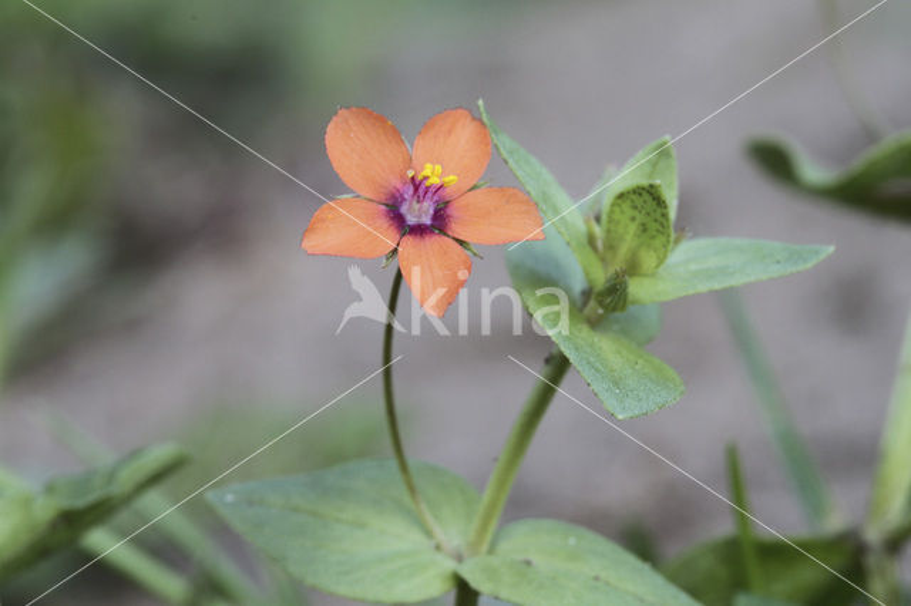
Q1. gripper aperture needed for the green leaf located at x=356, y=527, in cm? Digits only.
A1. 0.7

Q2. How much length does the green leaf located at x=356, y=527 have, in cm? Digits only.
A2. 1.3

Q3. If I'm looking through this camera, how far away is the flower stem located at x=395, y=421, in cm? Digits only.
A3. 7.3

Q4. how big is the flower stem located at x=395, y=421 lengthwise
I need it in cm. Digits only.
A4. 1.5

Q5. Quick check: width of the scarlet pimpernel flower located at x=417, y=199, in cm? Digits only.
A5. 1.1

